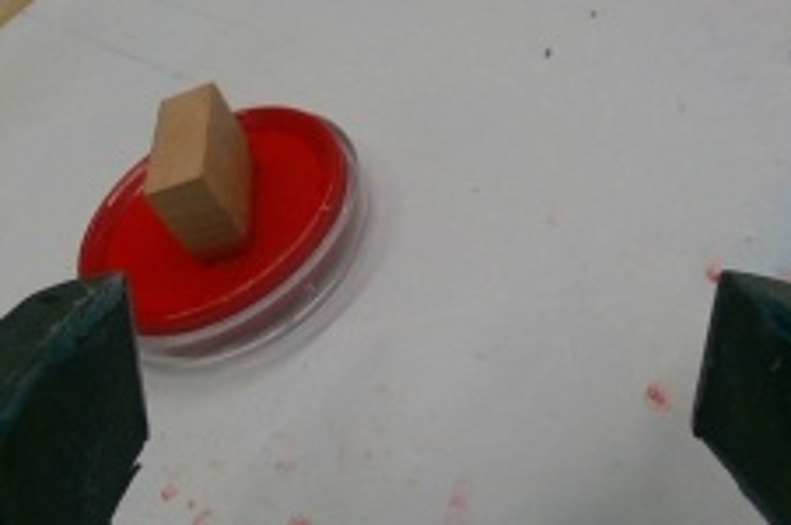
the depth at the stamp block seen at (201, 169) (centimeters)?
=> 16.3 centimeters
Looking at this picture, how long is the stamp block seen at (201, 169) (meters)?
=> 0.040 meters
